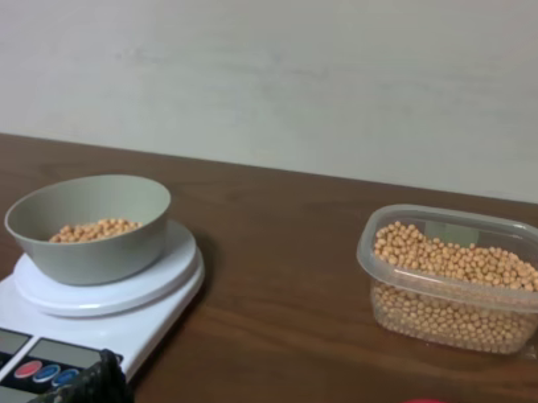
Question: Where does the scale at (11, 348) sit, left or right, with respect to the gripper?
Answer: Left.

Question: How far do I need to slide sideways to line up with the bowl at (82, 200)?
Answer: 22.3 centimeters left.

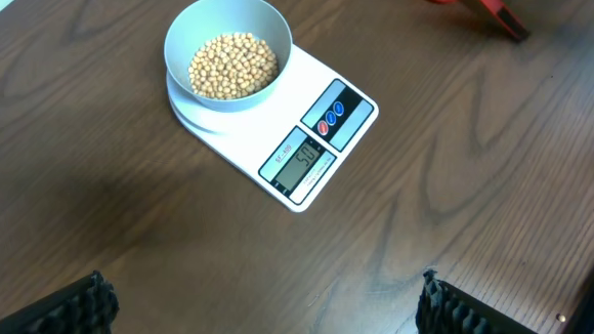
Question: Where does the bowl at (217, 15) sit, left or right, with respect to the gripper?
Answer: Left.

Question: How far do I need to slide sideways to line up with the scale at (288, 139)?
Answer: 2.0 centimeters right.

